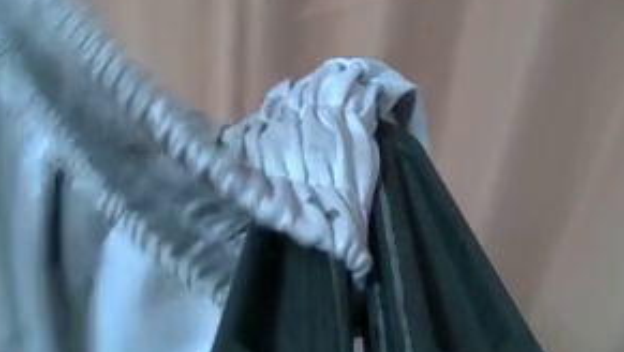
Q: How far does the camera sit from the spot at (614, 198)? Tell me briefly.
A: Maybe 0.818m.
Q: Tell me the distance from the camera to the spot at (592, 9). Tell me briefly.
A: Close to 0.713m.
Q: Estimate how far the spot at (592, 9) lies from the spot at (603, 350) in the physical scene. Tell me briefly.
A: Estimated: 0.477m.
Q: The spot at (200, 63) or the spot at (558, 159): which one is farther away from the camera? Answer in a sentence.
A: The spot at (200, 63) is the more distant one.
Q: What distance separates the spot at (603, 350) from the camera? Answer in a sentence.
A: The camera is 0.944m from the spot at (603, 350).
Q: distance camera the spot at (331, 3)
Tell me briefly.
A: 0.830m from the camera.
